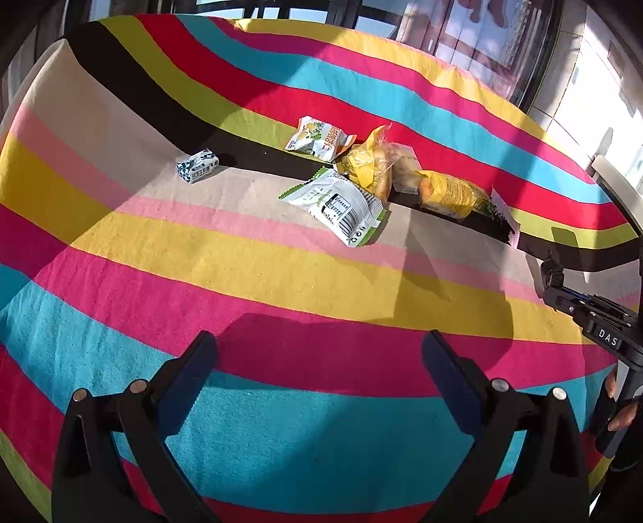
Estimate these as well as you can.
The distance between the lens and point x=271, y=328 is 12.8 centimeters.
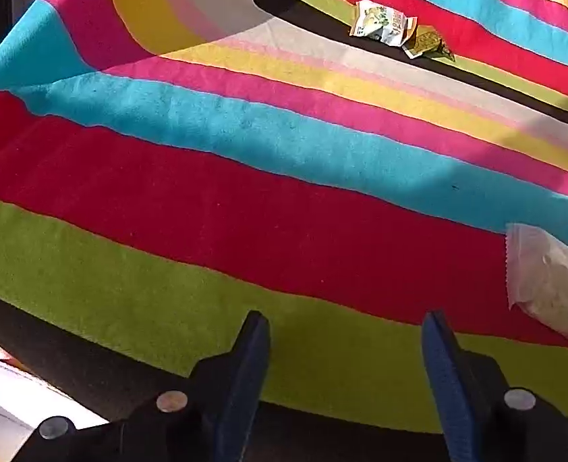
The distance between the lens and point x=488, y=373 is 8.4 centimeters.
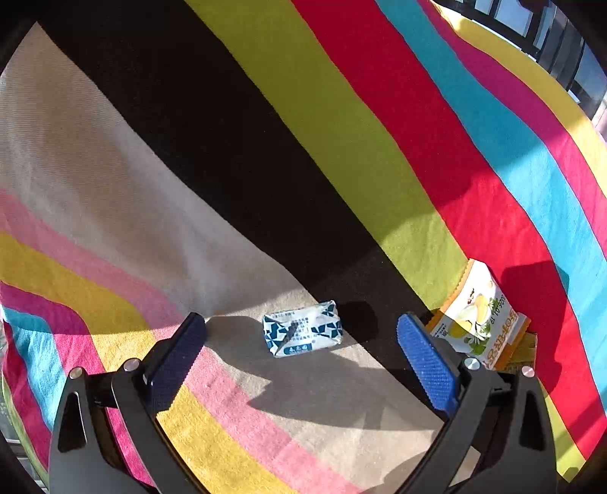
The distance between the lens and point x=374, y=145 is 10.7 centimeters.
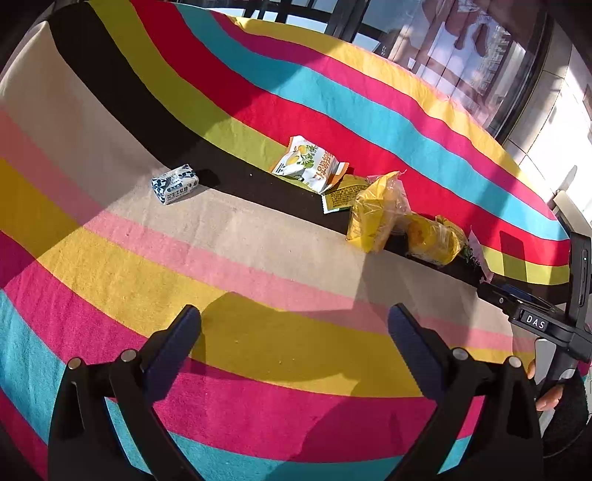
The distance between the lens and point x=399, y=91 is 25.6 centimeters.
